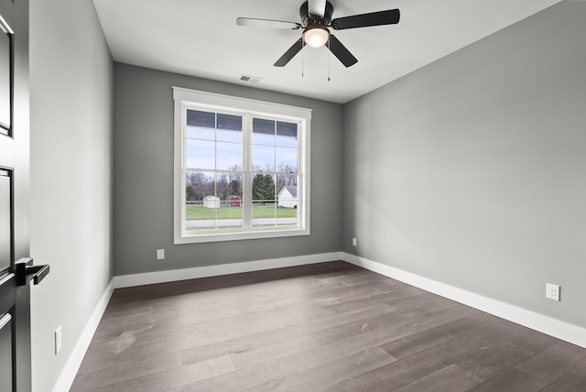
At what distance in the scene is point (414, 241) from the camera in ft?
12.0

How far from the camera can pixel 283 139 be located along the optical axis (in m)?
4.62

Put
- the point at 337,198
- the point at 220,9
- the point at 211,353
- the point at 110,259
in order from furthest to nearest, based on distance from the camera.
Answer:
the point at 337,198
the point at 110,259
the point at 220,9
the point at 211,353

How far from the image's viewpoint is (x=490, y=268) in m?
2.86

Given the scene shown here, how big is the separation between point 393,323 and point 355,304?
1.64 ft

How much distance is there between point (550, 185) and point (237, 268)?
142 inches

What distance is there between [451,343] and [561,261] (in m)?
1.15

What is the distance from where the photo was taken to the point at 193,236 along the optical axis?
386cm

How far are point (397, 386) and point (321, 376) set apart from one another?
1.52ft

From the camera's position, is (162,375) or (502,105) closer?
(162,375)

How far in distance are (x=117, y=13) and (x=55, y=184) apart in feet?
6.13

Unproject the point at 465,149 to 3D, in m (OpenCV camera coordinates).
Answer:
(1.86, -0.50, 3.10)

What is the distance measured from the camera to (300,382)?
1789mm

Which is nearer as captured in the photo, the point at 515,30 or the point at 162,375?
the point at 162,375

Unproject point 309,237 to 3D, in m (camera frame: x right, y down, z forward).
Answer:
(0.26, 0.68, 4.70)

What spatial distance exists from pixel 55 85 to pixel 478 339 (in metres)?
3.40

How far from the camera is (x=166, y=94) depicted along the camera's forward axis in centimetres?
371

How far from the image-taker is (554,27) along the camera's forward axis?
7.89 feet

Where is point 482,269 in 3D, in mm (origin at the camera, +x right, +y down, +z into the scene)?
(1929, 752, 2932)

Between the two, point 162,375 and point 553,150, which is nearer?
point 162,375

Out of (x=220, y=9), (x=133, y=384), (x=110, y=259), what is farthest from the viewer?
(x=110, y=259)

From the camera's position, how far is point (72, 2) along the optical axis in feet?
6.18

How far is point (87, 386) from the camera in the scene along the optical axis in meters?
1.73
